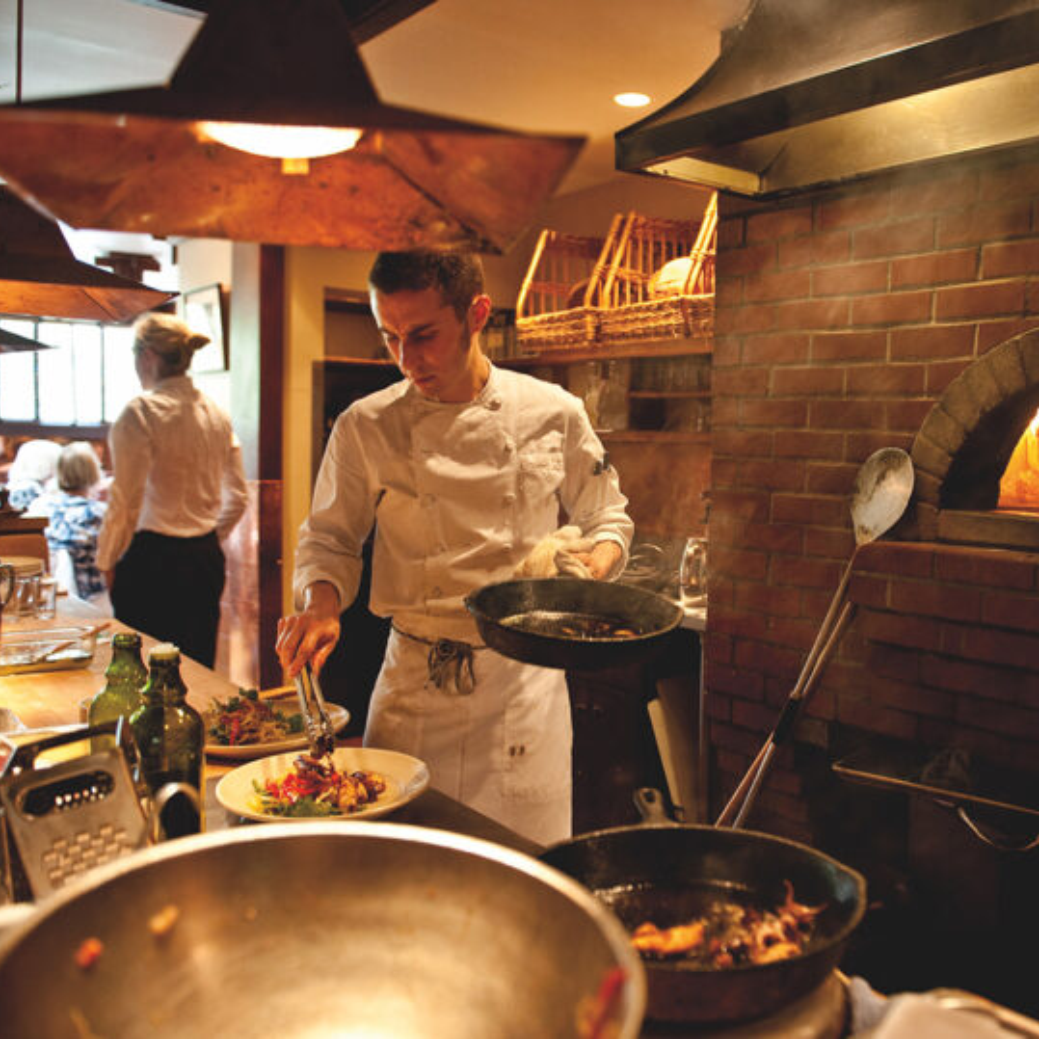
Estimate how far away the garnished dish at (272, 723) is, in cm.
197.4
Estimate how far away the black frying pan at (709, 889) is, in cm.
113.3
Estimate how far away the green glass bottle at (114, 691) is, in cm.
172.8
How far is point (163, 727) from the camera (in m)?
1.46
